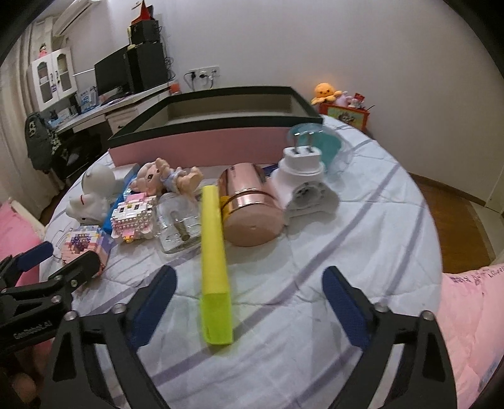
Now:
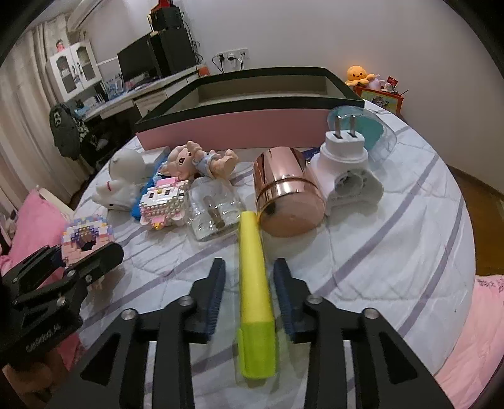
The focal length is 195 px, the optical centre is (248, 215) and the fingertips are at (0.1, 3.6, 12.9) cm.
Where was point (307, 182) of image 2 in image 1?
[266, 194]
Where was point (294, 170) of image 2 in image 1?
[255, 184]
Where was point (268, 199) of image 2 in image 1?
[229, 211]
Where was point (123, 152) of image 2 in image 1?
[96, 167]
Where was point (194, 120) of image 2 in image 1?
[163, 137]
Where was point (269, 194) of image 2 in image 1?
[230, 206]
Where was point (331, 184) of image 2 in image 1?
[289, 195]
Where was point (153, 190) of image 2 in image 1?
[123, 205]
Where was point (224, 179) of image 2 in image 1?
[189, 194]
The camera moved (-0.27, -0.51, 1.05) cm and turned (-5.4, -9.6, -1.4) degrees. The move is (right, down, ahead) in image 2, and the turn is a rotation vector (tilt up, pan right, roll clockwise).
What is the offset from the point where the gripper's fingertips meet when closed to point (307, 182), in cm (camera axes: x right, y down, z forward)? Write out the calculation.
In image 1: (266, 194)
Lens distortion: small
Without the rotation = (266, 194) rotated by (5.4, 9.6, 1.4) degrees = (301, 175)
Shift in y = 175 − 182 = -7 px, too small to triangulate
Depth ≈ 11.7 cm
Right of the camera ≈ 3.8 cm
Down from the camera ≈ -2.1 cm
Offset = (right, down, depth) − fingertips = (3.8, -2.1, 11.7) − (0.1, 3.6, 12.9) = (3.7, -5.7, -1.2) cm
Would the fingertips close on that exact spot? no
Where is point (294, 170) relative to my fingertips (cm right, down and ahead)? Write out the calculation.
In image 1: (255, 184)
Lens distortion: small
Without the rotation = (255, 184) rotated by (5.4, 9.6, 1.4) degrees = (290, 165)
Shift in y = 165 − 170 = -5 px, too small to triangulate
Depth ≈ 12.2 cm
Right of the camera ≈ 3.1 cm
Down from the camera ≈ -2.9 cm
Offset = (right, down, depth) − fingertips = (3.1, -2.9, 12.2) − (0.1, 3.6, 12.9) = (3.0, -6.5, -0.7) cm
Would the fingertips close on that exact spot? no
